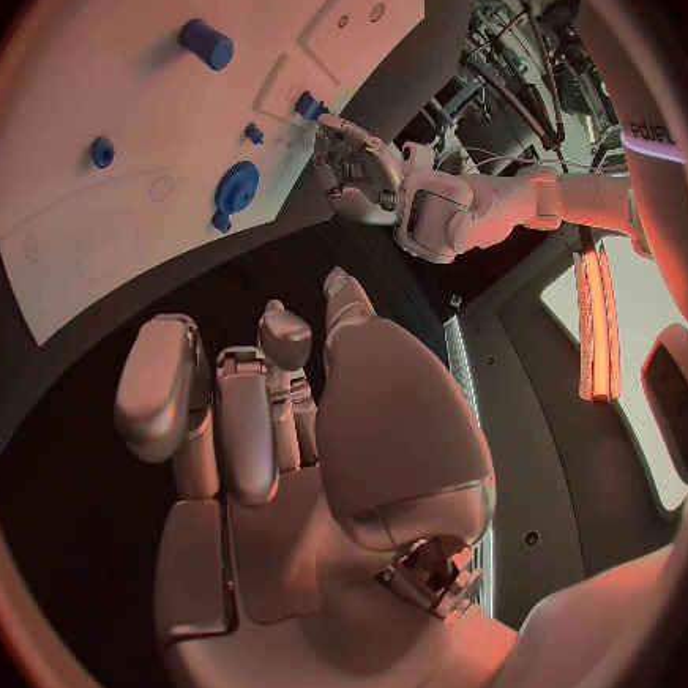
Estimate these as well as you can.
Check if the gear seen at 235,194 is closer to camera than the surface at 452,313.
Yes
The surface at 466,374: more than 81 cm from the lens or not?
Yes
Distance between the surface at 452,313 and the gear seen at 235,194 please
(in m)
Roughly 2.986 m in a straight line.
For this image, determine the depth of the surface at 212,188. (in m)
The depth is 0.182 m.
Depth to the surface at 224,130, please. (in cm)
13.7 cm from the camera.
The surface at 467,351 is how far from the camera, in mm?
Estimated at 2197 mm.
